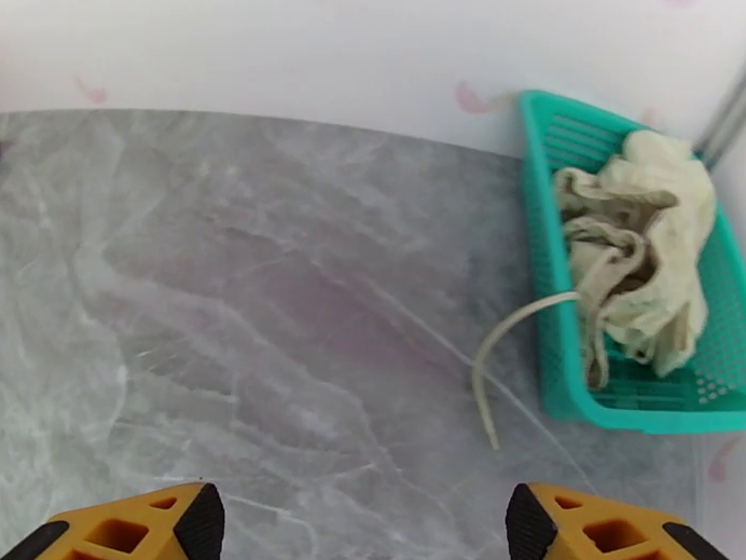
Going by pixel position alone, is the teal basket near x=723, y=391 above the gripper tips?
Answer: yes
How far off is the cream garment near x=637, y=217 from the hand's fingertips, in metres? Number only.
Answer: 0.345
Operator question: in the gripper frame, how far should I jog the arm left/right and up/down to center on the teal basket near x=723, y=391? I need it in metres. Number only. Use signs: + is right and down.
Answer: 0.354, 0.160
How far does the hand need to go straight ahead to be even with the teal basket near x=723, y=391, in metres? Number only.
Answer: 0.183
